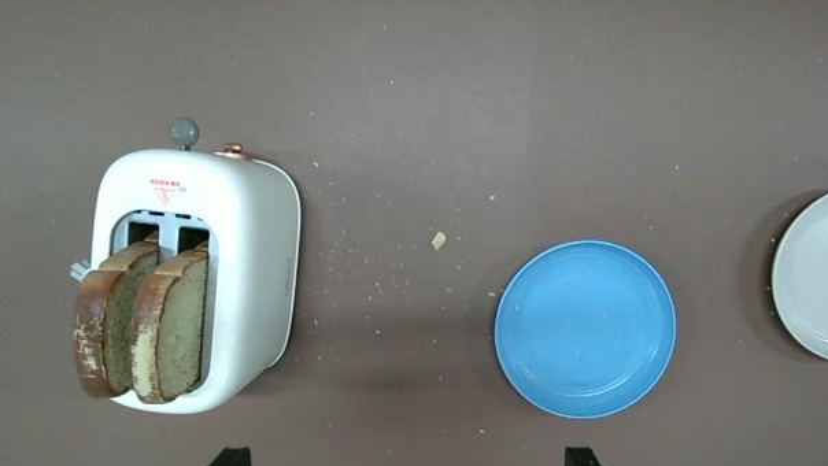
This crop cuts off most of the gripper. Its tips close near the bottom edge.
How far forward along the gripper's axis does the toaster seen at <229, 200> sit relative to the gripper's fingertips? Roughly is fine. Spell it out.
Two hundred seventy-three millimetres.
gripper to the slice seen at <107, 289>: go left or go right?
Left.
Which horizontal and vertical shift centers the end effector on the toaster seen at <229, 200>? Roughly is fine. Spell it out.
Left one hundred sixty-three millimetres, up eighty-five millimetres.
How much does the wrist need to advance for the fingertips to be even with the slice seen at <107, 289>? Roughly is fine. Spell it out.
Two hundred four millimetres.
